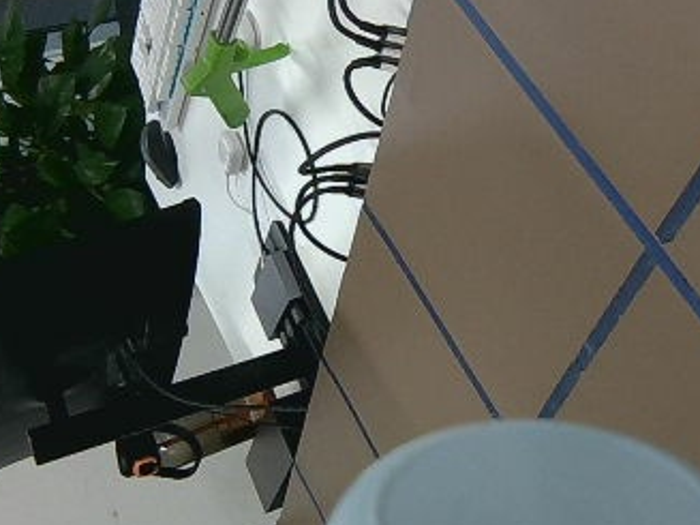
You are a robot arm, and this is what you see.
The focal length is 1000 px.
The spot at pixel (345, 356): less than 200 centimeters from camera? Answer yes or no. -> Yes
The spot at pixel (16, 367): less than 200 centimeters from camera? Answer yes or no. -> Yes
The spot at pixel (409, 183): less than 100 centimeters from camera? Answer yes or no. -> Yes
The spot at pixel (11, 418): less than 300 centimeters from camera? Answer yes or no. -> Yes
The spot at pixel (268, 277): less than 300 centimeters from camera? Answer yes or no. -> Yes
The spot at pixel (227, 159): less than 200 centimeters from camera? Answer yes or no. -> Yes
